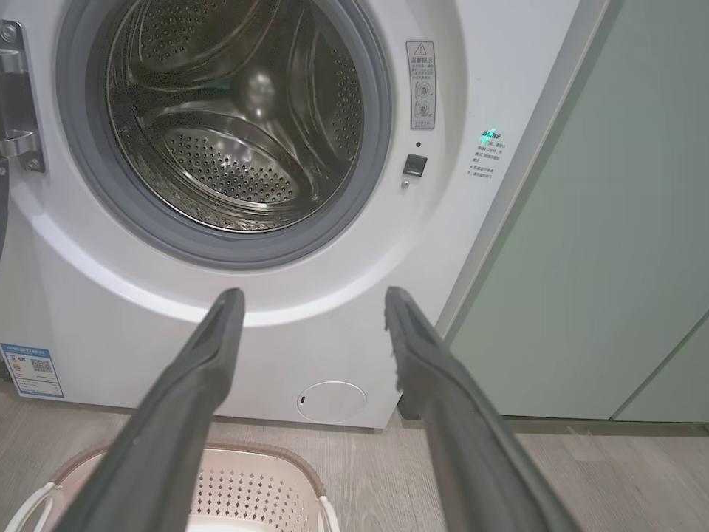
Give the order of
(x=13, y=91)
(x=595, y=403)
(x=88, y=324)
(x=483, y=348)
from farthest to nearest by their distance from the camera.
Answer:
(x=595, y=403) → (x=483, y=348) → (x=88, y=324) → (x=13, y=91)

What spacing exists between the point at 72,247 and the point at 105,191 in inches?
3.47

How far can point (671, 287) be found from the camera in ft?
1.786

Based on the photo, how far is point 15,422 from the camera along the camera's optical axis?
1.694 ft

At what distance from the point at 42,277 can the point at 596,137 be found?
25.63 inches

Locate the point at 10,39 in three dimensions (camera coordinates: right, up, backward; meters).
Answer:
(-0.310, 0.205, -0.285)

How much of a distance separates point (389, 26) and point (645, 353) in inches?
25.61

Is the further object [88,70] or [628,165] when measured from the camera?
[628,165]

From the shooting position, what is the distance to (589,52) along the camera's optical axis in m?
0.351

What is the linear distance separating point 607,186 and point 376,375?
38.9 centimetres

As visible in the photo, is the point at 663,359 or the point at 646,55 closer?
the point at 646,55

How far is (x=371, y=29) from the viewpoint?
0.325 metres

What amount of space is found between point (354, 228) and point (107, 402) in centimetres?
47.6

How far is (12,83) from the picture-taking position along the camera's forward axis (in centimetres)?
29.1

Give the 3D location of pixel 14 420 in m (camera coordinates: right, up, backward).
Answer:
(-0.532, -0.243, -0.518)

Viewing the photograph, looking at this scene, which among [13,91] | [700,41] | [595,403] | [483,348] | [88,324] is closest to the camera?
[13,91]

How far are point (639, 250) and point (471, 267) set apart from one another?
0.732ft

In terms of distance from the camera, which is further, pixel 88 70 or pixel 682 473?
pixel 682 473

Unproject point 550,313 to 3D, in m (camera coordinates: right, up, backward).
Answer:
(0.278, -0.067, -0.539)

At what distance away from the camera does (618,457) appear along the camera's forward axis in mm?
773

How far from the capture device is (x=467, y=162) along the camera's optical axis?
38.8 centimetres

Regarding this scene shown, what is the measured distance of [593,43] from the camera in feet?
1.138

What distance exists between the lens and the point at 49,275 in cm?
40.3
